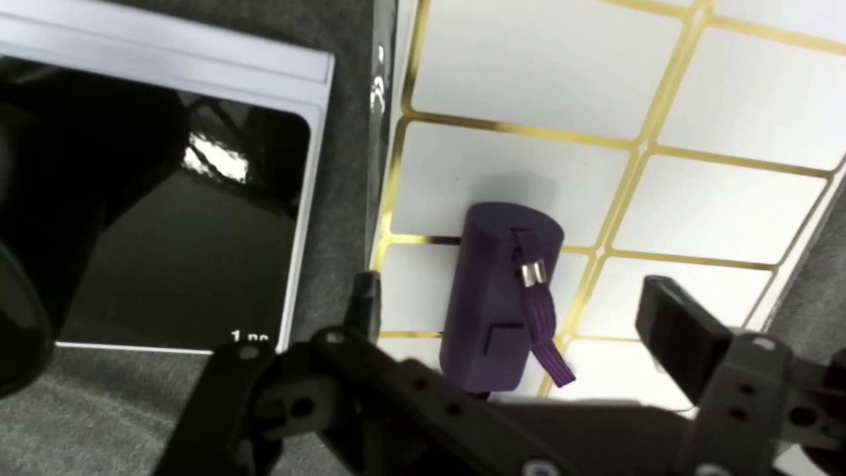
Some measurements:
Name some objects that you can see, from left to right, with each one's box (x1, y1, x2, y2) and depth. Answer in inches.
- black round object: [0, 69, 189, 397], 6.3 in
- purple cylindrical case: [440, 202, 564, 393], 7.7 in

